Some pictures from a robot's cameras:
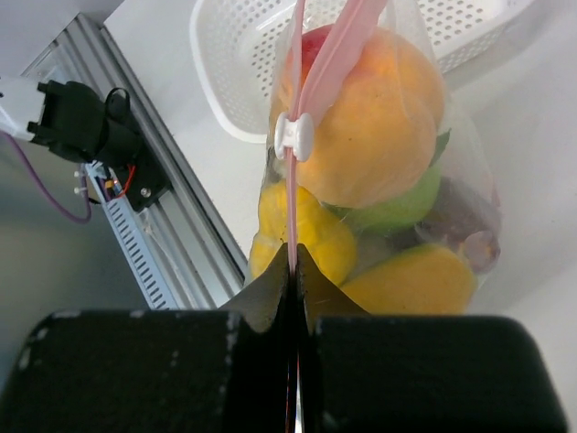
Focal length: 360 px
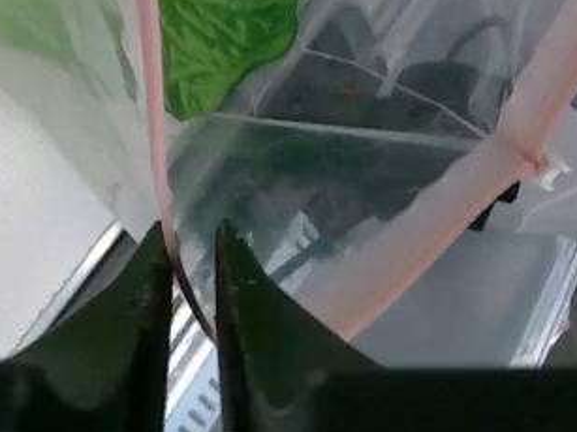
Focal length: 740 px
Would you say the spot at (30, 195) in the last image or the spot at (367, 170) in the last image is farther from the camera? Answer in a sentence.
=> Depth comparison of the spot at (30, 195) in the last image and the spot at (367, 170) in the last image: the farther is the spot at (367, 170) in the last image.
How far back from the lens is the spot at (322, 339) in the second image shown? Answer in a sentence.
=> The spot at (322, 339) in the second image shown sits 9.1 centimeters from the camera.
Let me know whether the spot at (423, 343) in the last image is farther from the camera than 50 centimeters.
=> Yep
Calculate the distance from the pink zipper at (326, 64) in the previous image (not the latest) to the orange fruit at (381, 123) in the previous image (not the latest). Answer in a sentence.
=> Going straight from the pink zipper at (326, 64) in the previous image (not the latest) to the orange fruit at (381, 123) in the previous image (not the latest) covers 4.0 centimeters.
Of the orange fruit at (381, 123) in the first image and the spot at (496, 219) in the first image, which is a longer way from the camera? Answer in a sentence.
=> Of the orange fruit at (381, 123) in the first image and the spot at (496, 219) in the first image, the one with the larger depth is the spot at (496, 219) in the first image.
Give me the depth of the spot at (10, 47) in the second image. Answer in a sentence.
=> From the lens, the spot at (10, 47) in the second image is about 30.9 centimeters away.
